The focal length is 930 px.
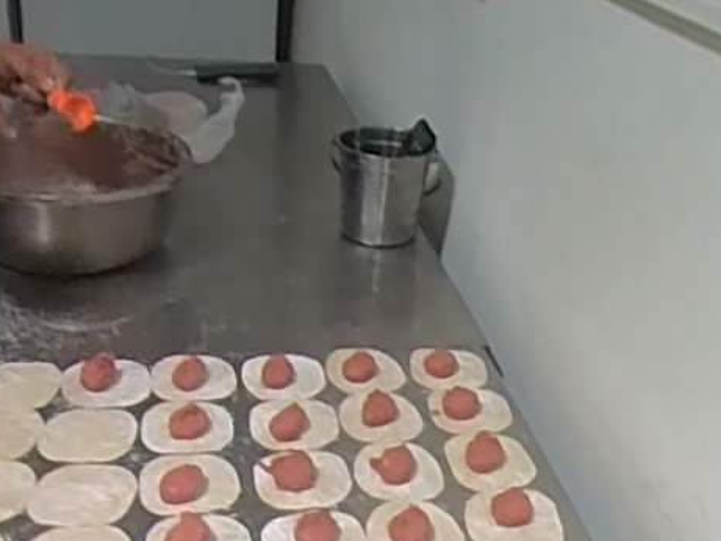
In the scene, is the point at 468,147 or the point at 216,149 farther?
the point at 216,149

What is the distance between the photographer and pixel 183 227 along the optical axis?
121.9cm

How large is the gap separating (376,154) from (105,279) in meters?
0.368

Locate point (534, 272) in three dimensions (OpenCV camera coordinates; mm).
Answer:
(204, 3, 1087)

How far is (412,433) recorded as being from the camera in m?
0.884

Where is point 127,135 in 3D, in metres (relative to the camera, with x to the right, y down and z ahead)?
(-0.316, -0.183, 1.295)

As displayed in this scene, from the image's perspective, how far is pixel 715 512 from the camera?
66.7 centimetres

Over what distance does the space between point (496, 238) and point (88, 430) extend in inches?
21.07

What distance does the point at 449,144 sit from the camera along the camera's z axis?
1.201 m

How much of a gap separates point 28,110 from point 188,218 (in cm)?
24.3

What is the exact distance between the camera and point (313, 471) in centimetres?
82.8

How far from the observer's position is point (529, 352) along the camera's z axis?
110.2cm

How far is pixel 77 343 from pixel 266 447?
0.863 ft

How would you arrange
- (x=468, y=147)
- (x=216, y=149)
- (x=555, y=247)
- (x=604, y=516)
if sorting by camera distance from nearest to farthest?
(x=604, y=516) → (x=555, y=247) → (x=468, y=147) → (x=216, y=149)

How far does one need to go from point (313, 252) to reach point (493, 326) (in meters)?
0.280

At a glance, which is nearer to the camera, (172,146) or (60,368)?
(60,368)

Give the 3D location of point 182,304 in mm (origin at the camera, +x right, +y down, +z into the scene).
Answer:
(-206, 39, 1094)

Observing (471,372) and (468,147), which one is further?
(468,147)

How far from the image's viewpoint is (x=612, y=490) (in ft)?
2.755

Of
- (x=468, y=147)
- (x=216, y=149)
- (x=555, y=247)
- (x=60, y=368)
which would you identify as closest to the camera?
(x=60, y=368)

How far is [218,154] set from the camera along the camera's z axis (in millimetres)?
1546

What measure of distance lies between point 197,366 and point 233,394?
62 mm

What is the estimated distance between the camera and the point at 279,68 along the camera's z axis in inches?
81.99
